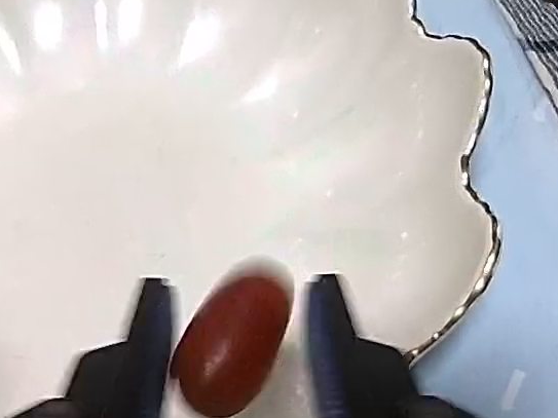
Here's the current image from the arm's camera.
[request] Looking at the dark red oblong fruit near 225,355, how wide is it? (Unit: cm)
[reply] Around 1.6 centimeters across.
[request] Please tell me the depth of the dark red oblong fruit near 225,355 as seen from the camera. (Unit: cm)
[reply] It's roughly 10.2 centimeters from the lens.
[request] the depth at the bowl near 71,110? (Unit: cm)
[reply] I'd estimate 27.3 centimeters.
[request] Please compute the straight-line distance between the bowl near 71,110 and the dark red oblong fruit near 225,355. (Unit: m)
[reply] ~0.192 meters
